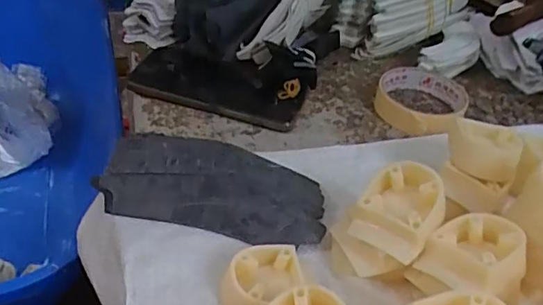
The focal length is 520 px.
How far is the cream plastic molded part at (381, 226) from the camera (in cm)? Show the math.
Endpoints: (436, 172), (354, 271)
True span ≈ 8.5 cm
Apparent span = √((436 − 354)² + (271 − 172)²) = 129 px
Distance from the camera = focal length × true span ÷ apparent span = 520 × 8.5 ÷ 129 = 34.3 cm
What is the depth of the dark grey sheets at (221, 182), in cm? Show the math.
Endpoints: (90, 179), (325, 228)
True span ≈ 17.9 cm
Apparent span = √((325 − 90)² + (228 − 179)²) = 240 px
Distance from the camera = focal length × true span ÷ apparent span = 520 × 17.9 ÷ 240 = 38.8 cm
